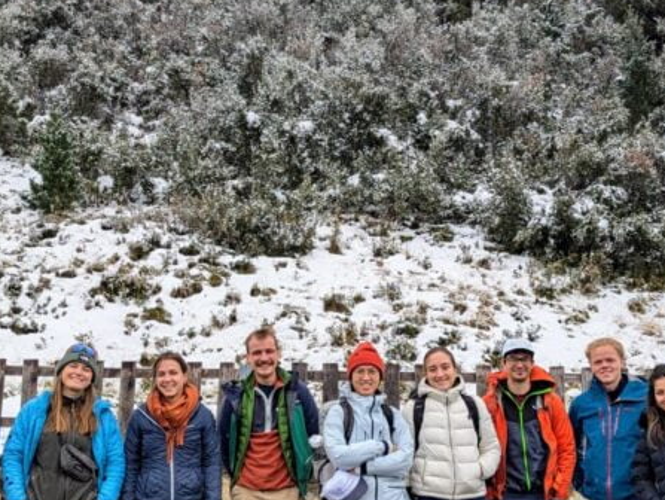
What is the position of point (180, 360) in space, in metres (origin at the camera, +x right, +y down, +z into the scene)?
(-0.96, 0.71, 5.28)

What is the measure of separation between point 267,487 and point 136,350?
847cm

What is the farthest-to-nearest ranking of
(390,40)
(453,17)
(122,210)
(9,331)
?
(453,17), (390,40), (122,210), (9,331)

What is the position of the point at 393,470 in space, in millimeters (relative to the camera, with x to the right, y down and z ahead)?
(367, 1328, 4909)

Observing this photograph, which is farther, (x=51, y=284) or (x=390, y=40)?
(x=390, y=40)

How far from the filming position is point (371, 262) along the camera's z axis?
16437 mm

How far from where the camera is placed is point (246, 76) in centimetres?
2279

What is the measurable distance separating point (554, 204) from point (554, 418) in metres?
13.0

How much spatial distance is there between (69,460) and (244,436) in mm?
1061

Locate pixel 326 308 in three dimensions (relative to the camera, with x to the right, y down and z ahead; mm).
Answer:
(-96, 1061, 14738)

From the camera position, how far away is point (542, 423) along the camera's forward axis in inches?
209

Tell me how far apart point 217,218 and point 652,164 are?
31.0ft

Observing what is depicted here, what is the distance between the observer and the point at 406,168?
1916cm

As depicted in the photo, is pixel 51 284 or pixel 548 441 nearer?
pixel 548 441

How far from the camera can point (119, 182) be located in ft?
64.0

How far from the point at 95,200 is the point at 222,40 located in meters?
8.44

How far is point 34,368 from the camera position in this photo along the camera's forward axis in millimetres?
8787

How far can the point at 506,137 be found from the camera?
21.0 metres

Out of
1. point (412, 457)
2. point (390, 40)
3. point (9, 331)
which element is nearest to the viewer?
point (412, 457)

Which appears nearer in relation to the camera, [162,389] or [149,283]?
[162,389]

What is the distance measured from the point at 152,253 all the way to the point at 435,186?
6455 millimetres

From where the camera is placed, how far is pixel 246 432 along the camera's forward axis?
5.25 m

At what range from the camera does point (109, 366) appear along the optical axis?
12380 millimetres
